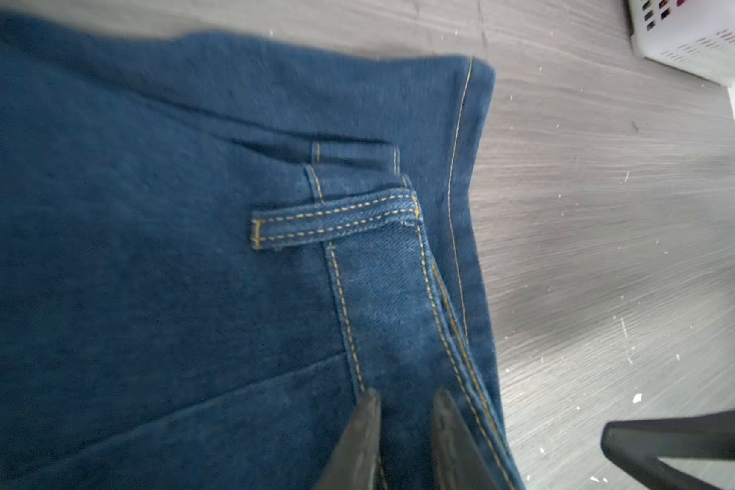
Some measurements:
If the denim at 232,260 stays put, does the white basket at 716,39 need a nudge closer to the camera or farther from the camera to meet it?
Closer.
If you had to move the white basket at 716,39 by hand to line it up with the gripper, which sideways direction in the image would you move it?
Left.
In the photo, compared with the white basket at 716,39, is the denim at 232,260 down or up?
Down.
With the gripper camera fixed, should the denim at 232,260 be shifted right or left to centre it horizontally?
Right.
